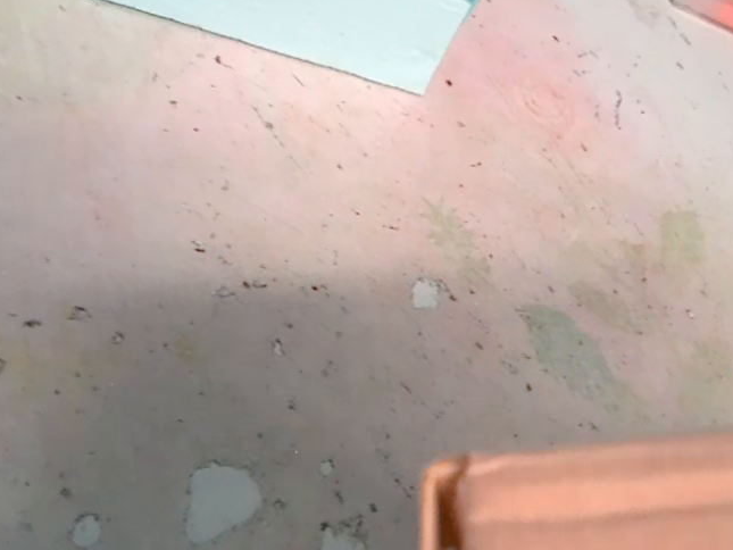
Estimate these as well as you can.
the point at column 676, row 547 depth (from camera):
2.1 in
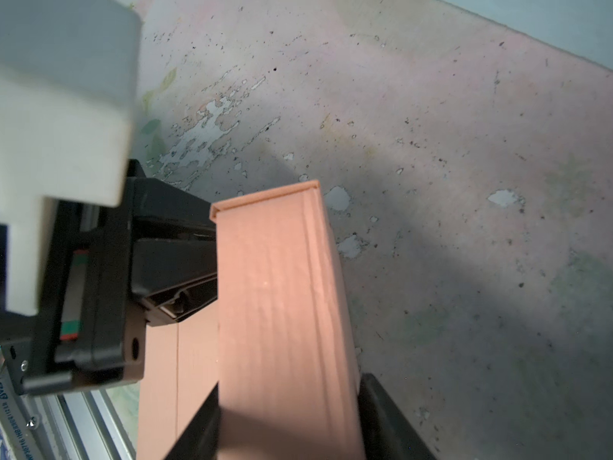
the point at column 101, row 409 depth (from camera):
8.5 in
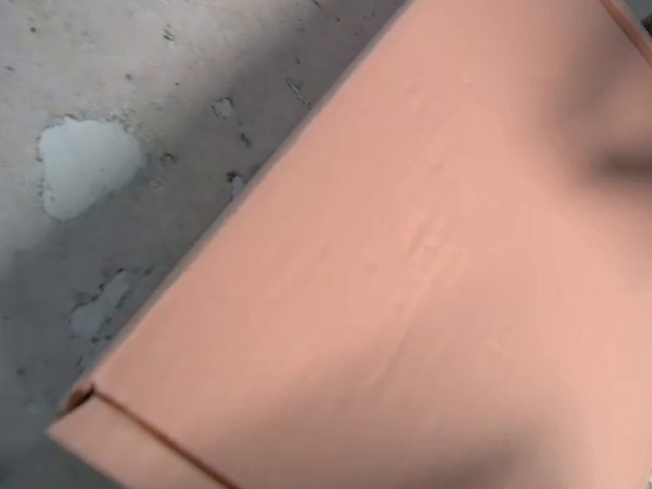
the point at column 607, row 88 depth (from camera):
5.5 in
